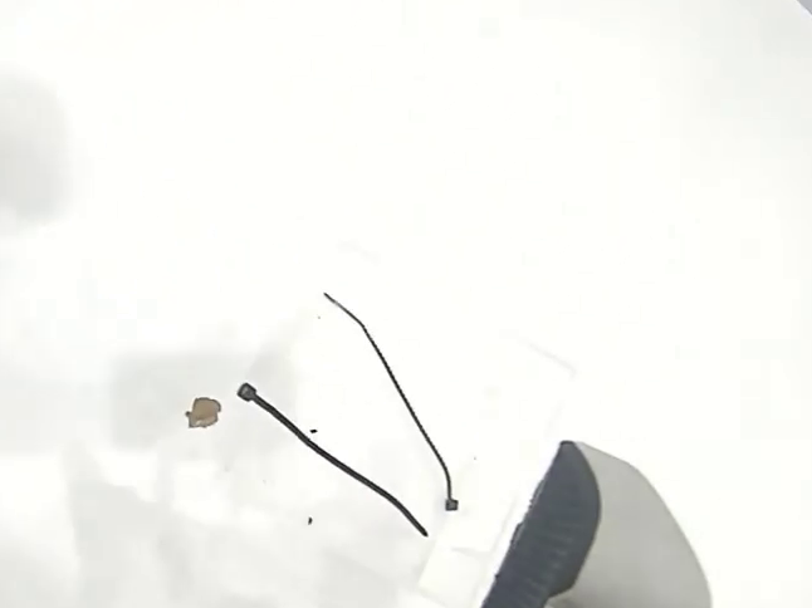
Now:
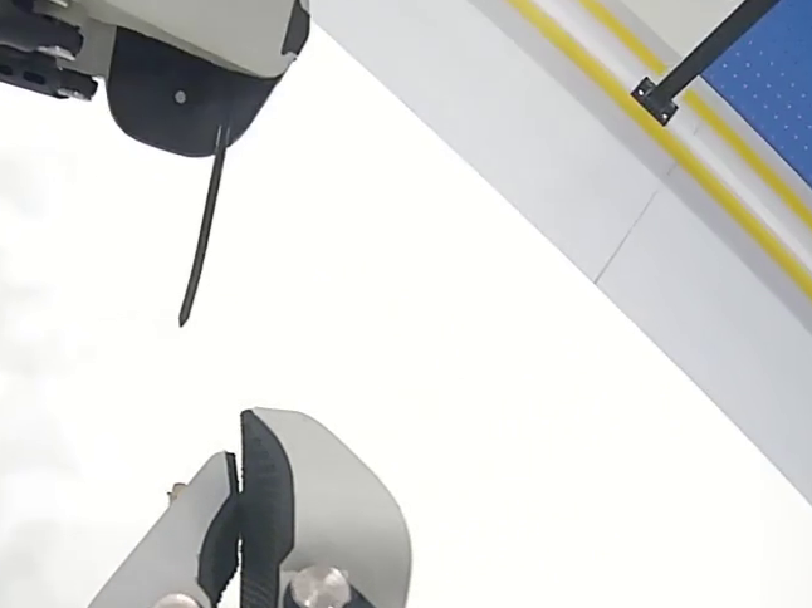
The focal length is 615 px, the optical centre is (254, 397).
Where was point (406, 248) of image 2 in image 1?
[540, 15]
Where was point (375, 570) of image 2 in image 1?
moved
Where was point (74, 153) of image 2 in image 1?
out of view
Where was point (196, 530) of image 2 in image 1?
moved
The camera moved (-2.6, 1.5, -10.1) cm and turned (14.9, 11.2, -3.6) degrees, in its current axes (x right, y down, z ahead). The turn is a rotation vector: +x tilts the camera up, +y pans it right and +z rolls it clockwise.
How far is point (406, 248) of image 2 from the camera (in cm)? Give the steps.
Match in image 1: (540, 15)
Lens distortion: too large to triangulate
Depth: about 43.1 cm
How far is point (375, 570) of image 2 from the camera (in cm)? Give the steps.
Match in image 1: it moved, so can't triangulate
Depth: about 9.1 cm
